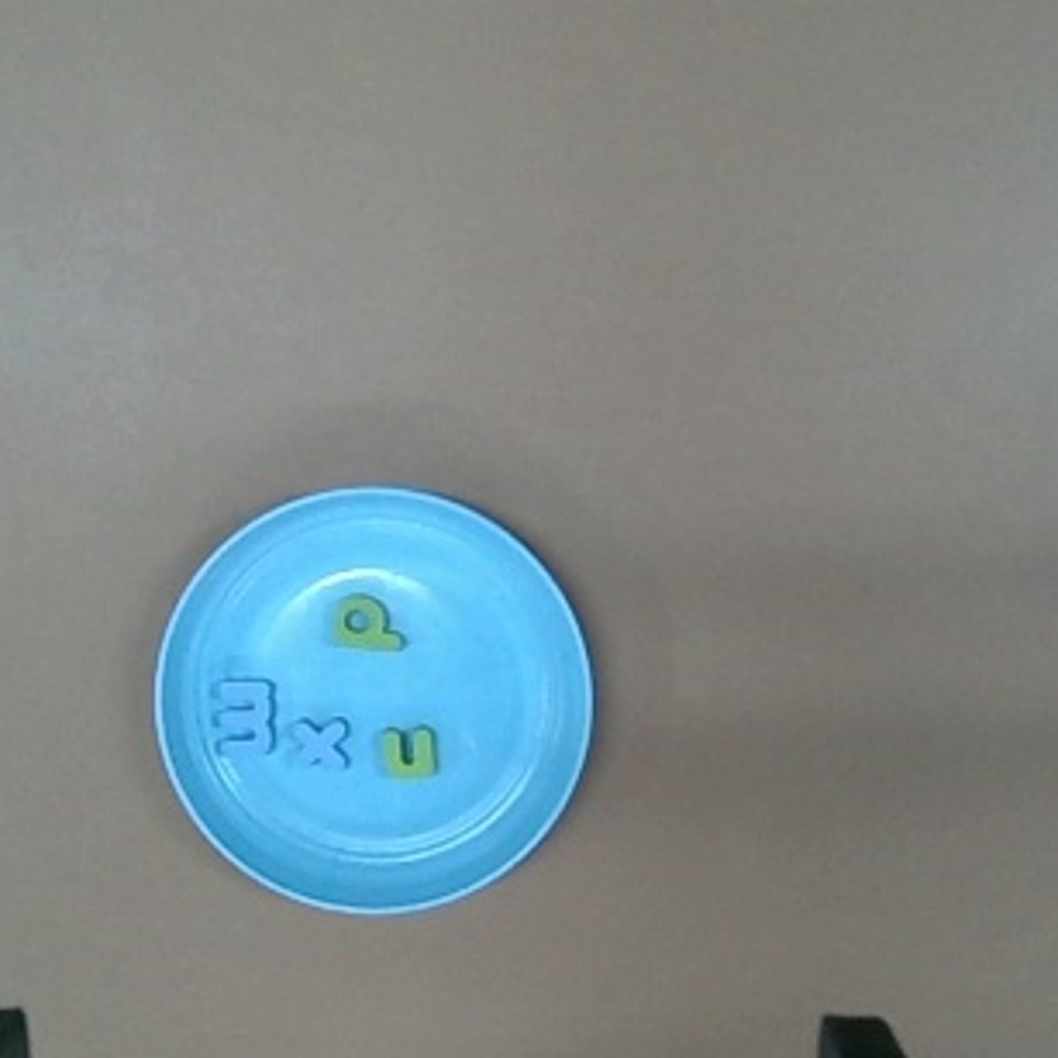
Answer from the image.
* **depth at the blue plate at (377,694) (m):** 0.631
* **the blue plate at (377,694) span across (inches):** 7.9
